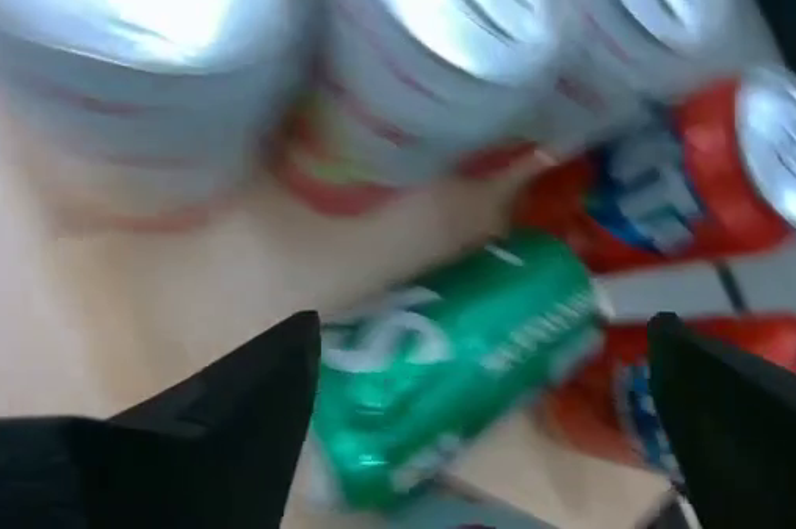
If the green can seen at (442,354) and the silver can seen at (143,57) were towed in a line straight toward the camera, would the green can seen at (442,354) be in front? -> no
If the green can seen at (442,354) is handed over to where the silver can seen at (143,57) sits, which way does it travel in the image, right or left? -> left
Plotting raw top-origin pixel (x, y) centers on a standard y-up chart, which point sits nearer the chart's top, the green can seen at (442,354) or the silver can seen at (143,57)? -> the green can
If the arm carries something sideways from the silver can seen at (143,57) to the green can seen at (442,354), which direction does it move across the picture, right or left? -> right
